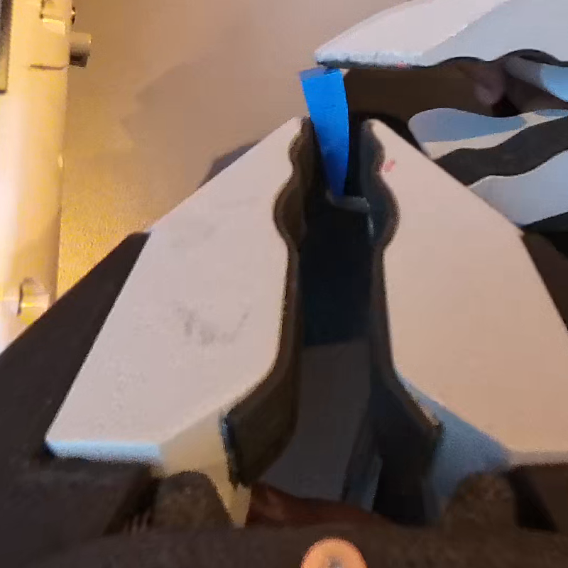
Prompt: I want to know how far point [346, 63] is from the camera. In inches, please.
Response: 5.3 in

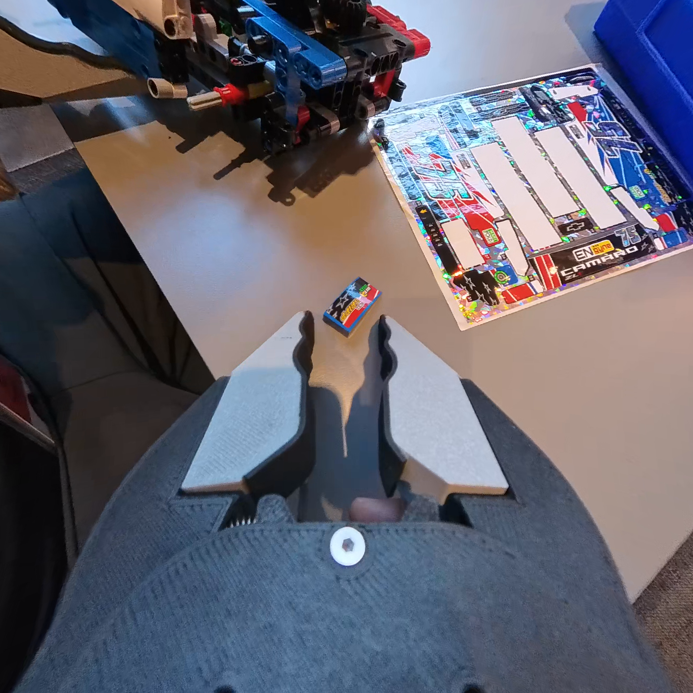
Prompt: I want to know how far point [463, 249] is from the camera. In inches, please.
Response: 6.8 in

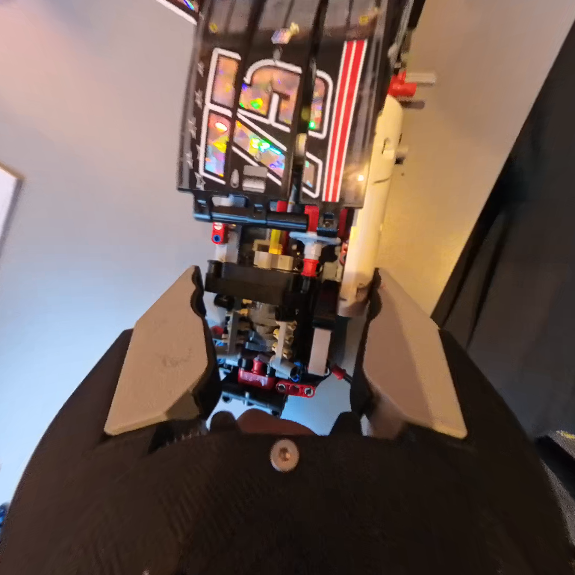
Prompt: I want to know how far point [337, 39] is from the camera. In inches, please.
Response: 3.4 in

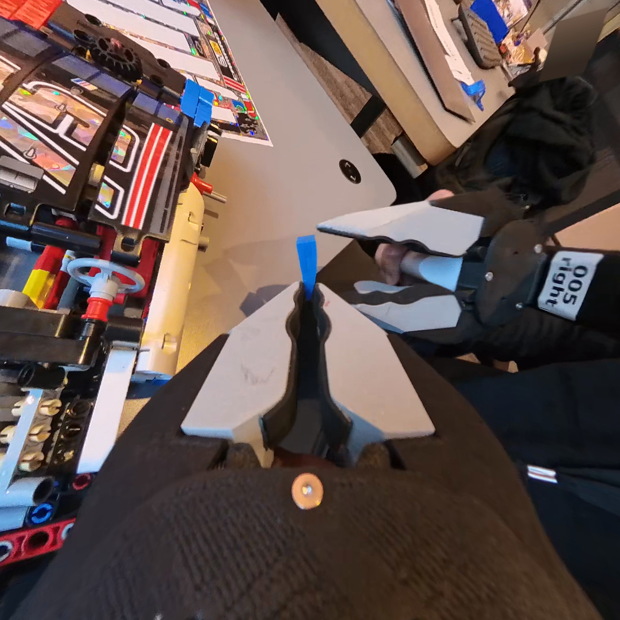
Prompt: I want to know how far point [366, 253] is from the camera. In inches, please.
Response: 11.2 in

